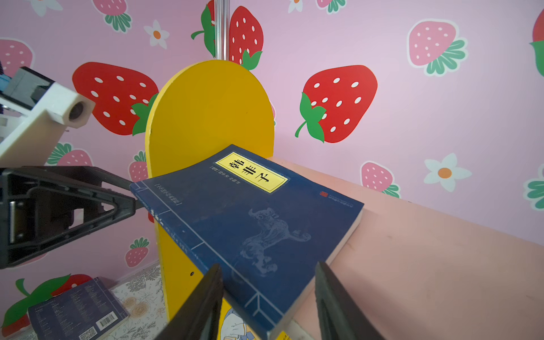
In this picture, how far from the camera is the point at [288, 132] (m)?
Answer:
0.564 m.
Distance of the point at [173, 259] relative to the point at [288, 132] (m)?
Answer:
0.418 m.
What's the depth to the point at [387, 223] (m)?
Answer:
0.175 m.
am i right that the point at [401, 46] is further from camera than the point at [169, 57]
Answer yes or no.
Answer:
No.
So how far is the point at [387, 223] from the point at [486, 221] (m)?
Answer:
0.296 m.
